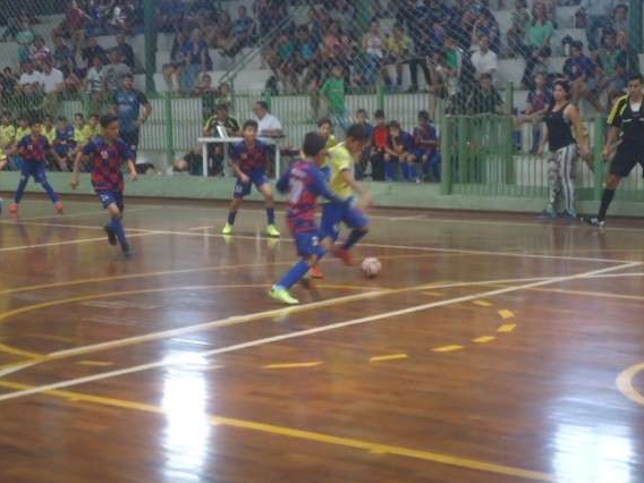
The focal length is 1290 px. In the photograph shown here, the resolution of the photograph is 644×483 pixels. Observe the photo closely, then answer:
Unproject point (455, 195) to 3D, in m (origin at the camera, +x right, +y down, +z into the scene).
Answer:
(2.27, -0.78, 22.05)

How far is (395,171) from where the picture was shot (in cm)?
2330

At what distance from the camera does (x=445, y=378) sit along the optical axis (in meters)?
8.33

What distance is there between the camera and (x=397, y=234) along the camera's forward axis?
18.0m

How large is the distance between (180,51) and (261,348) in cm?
2023

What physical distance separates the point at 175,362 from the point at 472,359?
2.05 meters

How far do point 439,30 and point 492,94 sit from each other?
2.45m

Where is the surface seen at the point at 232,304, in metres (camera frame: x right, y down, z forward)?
(-0.80, 0.56, 11.61)

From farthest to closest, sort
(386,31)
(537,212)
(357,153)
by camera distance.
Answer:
(386,31) > (537,212) > (357,153)

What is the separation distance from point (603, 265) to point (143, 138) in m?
15.0

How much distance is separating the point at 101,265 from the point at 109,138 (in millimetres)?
1938

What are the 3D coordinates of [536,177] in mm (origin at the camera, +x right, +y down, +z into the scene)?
(3481, -1038, 21013)

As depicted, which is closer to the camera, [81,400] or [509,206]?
[81,400]

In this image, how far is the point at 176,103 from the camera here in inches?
1040

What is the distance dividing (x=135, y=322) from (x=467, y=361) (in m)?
3.12

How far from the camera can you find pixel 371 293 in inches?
481

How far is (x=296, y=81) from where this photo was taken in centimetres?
2514

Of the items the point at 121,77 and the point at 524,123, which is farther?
the point at 121,77

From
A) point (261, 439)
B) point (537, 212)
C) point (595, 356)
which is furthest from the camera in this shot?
point (537, 212)

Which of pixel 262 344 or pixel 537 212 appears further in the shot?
pixel 537 212

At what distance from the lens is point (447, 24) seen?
2351 cm

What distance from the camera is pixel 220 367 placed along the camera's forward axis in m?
8.72

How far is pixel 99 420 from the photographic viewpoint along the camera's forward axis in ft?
23.8
